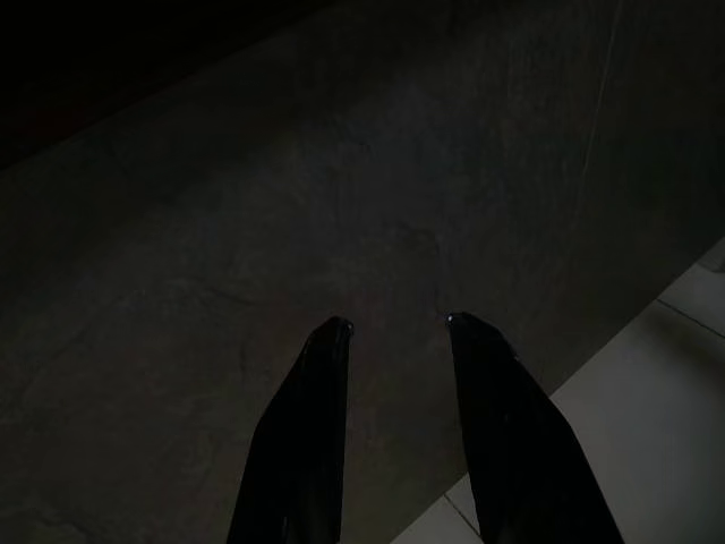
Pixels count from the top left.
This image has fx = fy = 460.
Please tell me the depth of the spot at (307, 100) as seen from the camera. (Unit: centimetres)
~19.4 centimetres.
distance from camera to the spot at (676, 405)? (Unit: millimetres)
~806 millimetres.
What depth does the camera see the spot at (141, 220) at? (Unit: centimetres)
~18.1 centimetres.
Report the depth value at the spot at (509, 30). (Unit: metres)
~0.239 metres.
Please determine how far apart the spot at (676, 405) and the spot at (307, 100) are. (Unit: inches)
~35.4 inches.
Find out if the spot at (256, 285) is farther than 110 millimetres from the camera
Yep.
